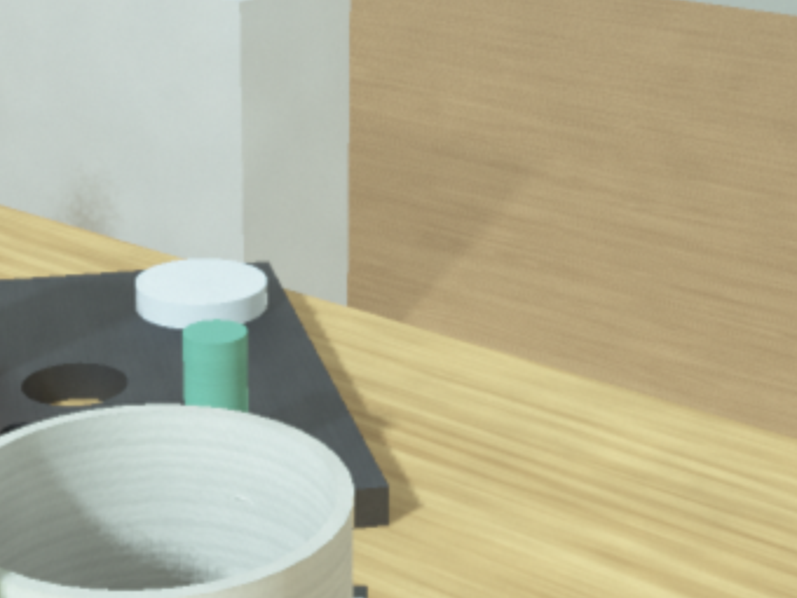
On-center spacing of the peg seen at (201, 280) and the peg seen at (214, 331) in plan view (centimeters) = 13.6 centimeters
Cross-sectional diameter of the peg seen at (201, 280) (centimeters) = 5.1 centimeters
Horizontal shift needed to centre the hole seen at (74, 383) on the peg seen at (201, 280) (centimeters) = 8.5 centimeters
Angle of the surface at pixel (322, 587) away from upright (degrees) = 0 degrees
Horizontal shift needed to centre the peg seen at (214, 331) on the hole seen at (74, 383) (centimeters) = 8.0 centimeters
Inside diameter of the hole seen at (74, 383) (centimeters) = 3.7 centimeters
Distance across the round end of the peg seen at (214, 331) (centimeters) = 2.0 centimeters
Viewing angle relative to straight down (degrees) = 69 degrees
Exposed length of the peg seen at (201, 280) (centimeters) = 1.0 centimeters
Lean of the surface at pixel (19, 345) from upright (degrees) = 90 degrees
